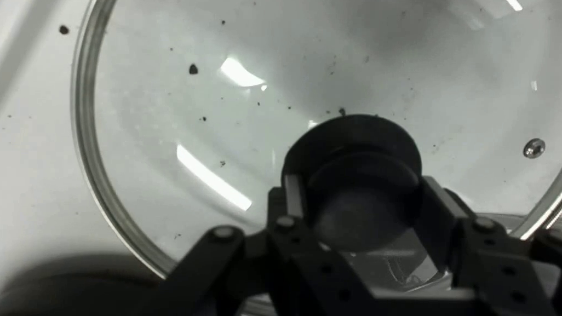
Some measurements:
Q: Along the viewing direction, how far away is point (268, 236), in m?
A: It's about 0.124m away.
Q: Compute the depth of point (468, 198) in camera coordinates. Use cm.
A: Somewhere near 28.7cm.
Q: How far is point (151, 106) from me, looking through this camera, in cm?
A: I'd say 24.5cm.
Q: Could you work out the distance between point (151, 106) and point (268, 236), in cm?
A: It comes to 15.3cm.
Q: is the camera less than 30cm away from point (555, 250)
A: yes
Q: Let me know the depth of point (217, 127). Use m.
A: Maybe 0.254m.
